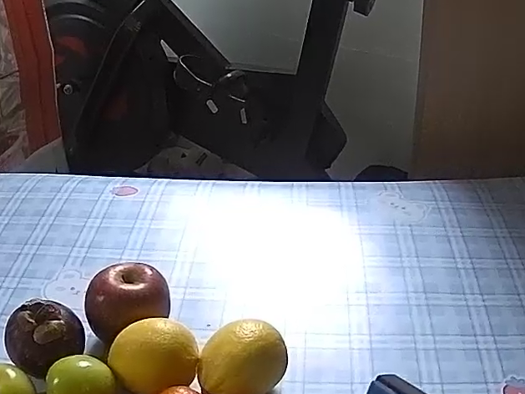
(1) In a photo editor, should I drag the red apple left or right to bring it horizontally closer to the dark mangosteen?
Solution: left
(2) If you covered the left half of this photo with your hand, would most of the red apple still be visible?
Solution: no
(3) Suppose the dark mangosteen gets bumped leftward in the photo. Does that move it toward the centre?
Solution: no
